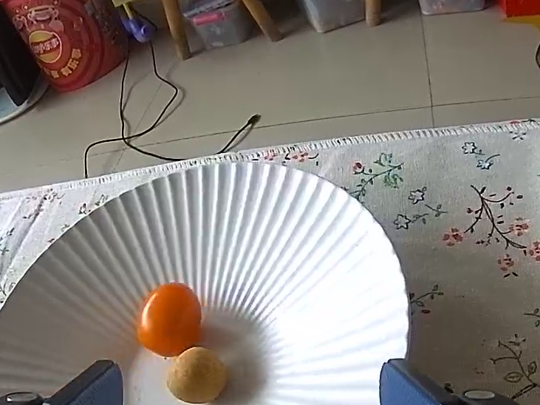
Can I get the width of the small red tomato near (171, 318) in cm? Something like 2.9cm.
please estimate depth for the white ribbed plate near (293, 274)
(in cm) I'd estimate 25.3cm.
Give the depth of the small red tomato near (171, 318) relative to the camera. (in cm) Depth: 24.8cm.
how far away is the small red tomato near (171, 318) from the white ribbed plate near (293, 274)
(in cm) About 6.0cm apart.
